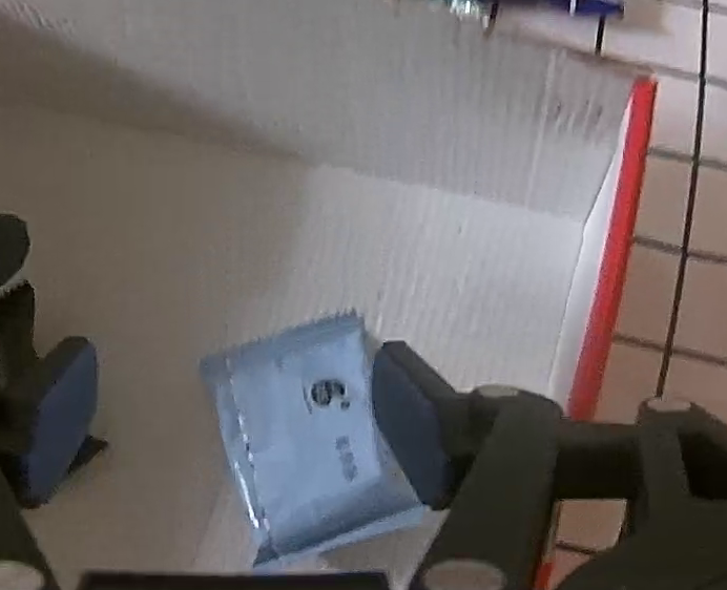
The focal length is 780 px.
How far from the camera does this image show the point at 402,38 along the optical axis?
0.689ft

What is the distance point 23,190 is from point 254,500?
0.564ft

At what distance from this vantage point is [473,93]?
22.4 centimetres

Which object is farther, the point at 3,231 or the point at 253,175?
the point at 253,175

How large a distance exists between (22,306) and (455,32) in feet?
0.644

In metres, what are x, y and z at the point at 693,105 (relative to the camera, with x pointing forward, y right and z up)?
(0.300, 0.140, 0.073)

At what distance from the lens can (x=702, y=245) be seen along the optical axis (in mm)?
285

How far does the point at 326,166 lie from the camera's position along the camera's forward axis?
303 millimetres

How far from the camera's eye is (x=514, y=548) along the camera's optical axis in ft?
0.222

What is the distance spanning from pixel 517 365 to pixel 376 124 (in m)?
0.100

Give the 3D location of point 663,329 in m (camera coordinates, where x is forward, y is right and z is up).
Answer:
(0.278, 0.112, -0.015)

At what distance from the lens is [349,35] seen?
0.712 feet

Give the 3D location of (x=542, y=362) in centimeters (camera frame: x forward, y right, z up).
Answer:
(27.8, 6.5, -2.5)

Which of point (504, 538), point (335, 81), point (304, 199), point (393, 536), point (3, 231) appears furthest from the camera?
point (304, 199)

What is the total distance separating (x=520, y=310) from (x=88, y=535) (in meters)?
0.182

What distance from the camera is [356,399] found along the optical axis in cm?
26.5

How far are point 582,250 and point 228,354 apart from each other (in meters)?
0.137

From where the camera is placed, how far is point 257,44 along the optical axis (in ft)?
0.773

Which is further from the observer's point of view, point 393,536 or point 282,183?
point 282,183

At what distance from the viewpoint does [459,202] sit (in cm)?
29.5

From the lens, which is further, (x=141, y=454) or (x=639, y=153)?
(x=141, y=454)

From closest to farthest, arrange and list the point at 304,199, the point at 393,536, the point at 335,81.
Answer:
the point at 335,81 < the point at 393,536 < the point at 304,199

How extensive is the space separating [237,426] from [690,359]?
167 mm
